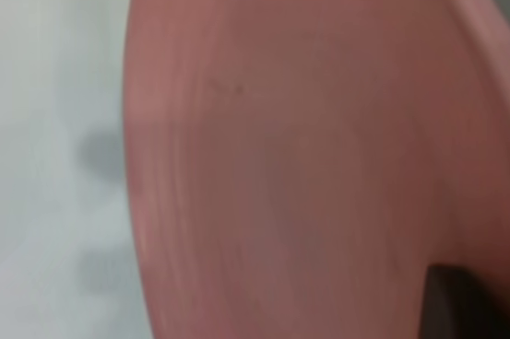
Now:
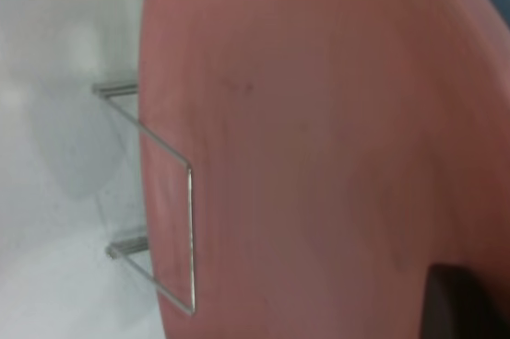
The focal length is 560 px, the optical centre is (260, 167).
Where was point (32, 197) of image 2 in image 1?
[127, 240]
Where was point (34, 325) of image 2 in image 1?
out of view
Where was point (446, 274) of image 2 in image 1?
on the gripper
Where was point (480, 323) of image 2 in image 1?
on the gripper
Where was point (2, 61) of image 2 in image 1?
[91, 136]
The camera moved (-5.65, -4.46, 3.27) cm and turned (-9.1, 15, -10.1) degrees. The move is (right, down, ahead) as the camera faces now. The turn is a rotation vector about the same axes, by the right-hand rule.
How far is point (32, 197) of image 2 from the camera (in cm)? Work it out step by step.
In image 1: (127, 240)
Lens distortion: small
Without the rotation = (127, 240) rotated by (9.1, -15, 10.1) degrees = (-45, 113)
Shift in y = 113 - 197 = -84 px
Pixels from centre = 113 - 167 = -54 px
Depth = (focal length * move down - pixels from centre * move ahead) / shift = (560 * (-4.46) - (-54) * 3.27) / (-84) = (-2497.6 - (-176.58)) / (-84) = -2321.02 / (-84) = 27.6 cm
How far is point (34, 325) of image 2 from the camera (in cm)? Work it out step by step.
In image 1: out of view, so can't triangulate
Estimated depth: about 29.1 cm
